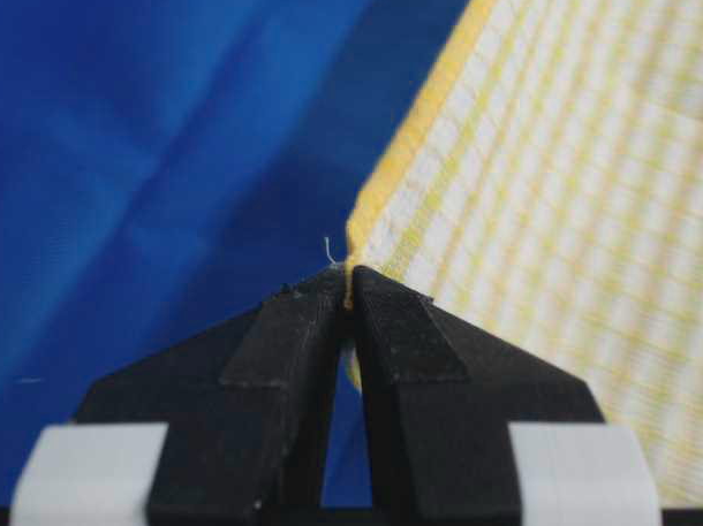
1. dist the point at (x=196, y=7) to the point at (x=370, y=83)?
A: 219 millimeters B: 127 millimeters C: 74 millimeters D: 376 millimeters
C
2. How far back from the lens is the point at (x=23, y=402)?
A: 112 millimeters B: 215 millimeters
B
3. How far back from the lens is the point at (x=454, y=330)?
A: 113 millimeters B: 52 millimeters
A
